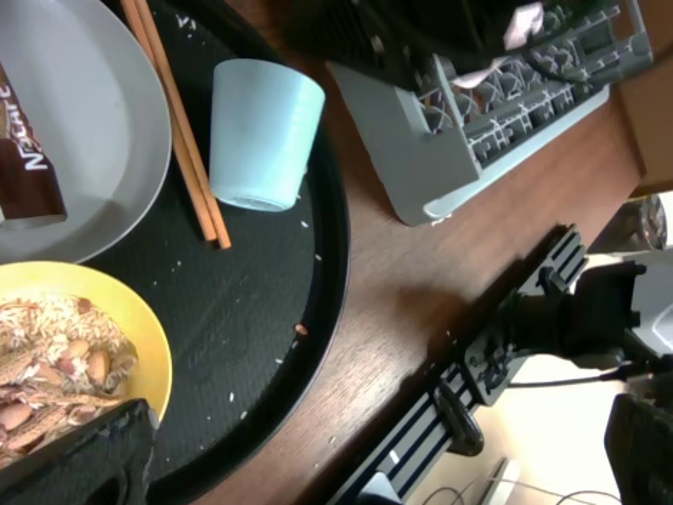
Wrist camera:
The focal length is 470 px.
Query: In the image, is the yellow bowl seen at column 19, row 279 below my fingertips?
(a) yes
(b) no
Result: b
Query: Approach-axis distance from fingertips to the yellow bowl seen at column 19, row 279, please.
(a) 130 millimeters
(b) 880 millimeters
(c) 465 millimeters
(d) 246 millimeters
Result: a
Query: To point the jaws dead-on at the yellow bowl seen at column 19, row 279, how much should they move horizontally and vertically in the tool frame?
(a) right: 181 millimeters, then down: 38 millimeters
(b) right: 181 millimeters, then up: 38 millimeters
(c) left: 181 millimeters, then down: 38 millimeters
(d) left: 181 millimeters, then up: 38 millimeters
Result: c
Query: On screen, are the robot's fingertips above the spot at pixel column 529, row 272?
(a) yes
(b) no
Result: b
